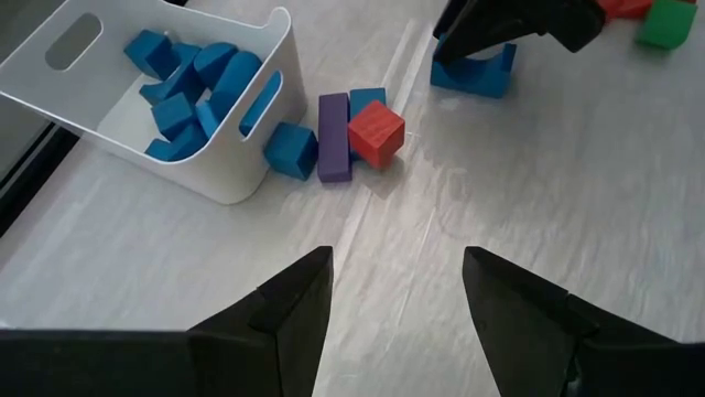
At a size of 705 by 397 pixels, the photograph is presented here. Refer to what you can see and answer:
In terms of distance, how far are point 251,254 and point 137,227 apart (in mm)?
105

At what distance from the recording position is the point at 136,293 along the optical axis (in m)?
0.27

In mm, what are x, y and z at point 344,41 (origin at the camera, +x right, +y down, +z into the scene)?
(-11, -155, 343)

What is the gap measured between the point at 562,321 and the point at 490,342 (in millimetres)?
28

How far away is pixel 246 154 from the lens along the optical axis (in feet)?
0.82

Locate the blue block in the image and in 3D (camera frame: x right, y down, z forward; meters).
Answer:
(474, 73), at (0.098, -0.106, 0.293)

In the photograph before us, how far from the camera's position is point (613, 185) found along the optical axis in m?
0.25

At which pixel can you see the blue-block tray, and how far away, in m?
[238,121], 0.228 m

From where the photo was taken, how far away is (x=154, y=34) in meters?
0.33

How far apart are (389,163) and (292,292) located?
21.9 cm

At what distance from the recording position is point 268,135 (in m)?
0.27

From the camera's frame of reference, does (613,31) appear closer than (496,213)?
No

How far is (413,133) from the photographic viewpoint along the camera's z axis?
11.50 inches

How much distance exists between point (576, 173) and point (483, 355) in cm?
14.9

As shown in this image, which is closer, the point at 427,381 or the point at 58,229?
the point at 427,381

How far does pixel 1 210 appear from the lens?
0.991 ft

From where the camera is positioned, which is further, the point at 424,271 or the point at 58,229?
the point at 58,229

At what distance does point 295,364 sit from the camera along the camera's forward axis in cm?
7.1

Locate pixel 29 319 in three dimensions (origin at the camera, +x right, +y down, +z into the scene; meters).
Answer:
(-0.251, 0.090, 0.271)
